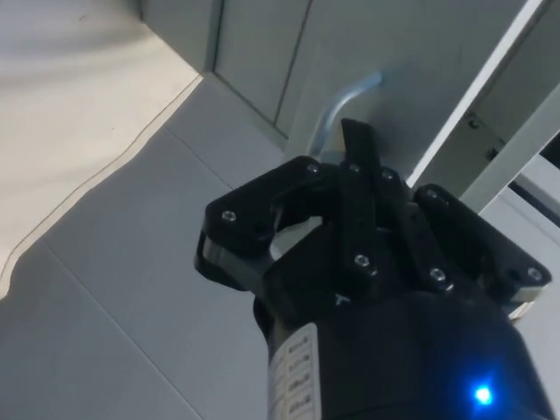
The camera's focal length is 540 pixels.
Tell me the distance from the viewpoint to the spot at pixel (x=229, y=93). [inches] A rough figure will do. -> About 19 inches
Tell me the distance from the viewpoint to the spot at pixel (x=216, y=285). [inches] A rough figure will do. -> About 48 inches
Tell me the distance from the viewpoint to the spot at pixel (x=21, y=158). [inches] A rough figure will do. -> About 21 inches
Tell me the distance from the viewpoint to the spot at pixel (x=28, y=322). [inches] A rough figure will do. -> About 48 inches
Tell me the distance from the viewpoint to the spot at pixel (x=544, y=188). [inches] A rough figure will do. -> About 57 inches
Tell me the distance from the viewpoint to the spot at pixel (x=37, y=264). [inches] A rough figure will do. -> About 49 inches
